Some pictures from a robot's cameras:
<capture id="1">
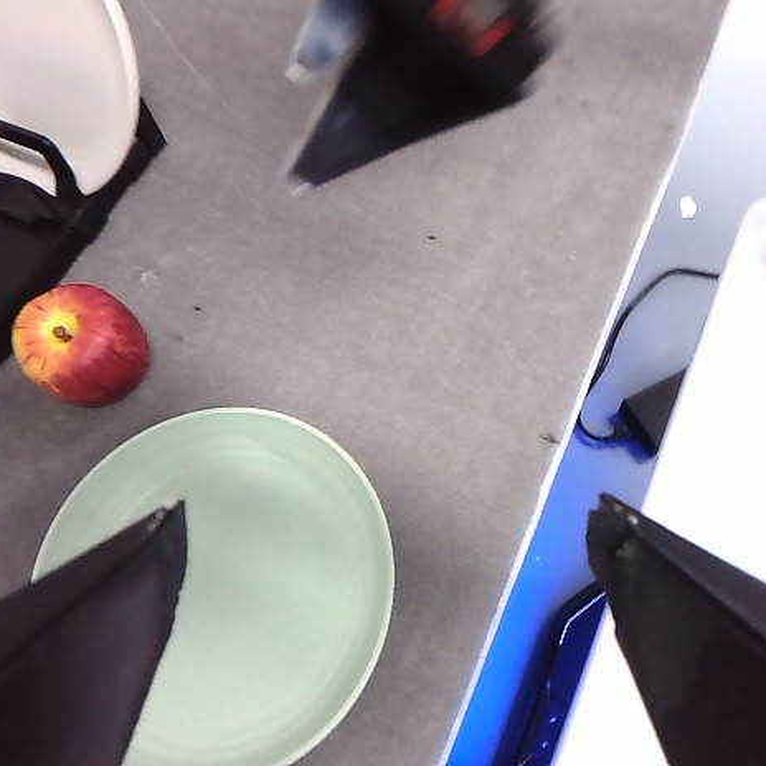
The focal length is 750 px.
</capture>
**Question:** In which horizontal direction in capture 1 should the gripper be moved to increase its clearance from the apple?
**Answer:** right

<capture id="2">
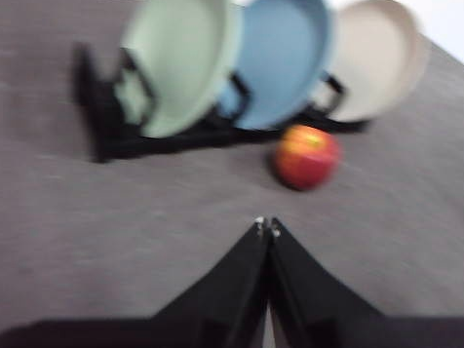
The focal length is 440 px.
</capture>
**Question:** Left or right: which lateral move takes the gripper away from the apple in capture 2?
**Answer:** left

